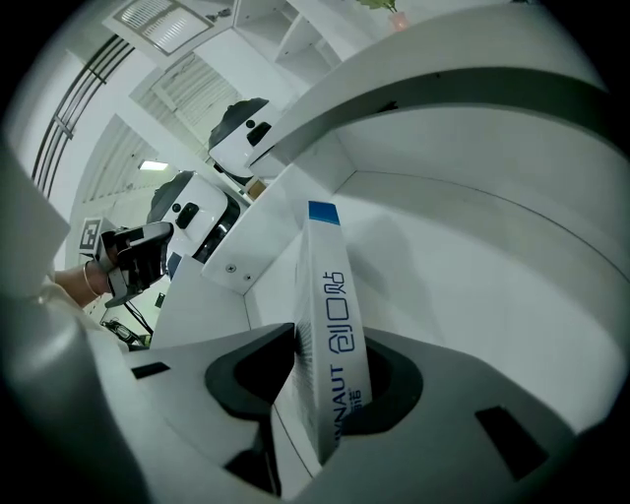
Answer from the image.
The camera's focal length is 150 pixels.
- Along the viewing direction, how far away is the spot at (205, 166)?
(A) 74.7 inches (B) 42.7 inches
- B
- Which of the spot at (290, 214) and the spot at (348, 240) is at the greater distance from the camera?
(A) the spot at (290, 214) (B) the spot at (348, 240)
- A
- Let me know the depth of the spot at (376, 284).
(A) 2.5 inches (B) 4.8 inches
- B
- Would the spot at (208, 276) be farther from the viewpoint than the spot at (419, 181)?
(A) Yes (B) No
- A
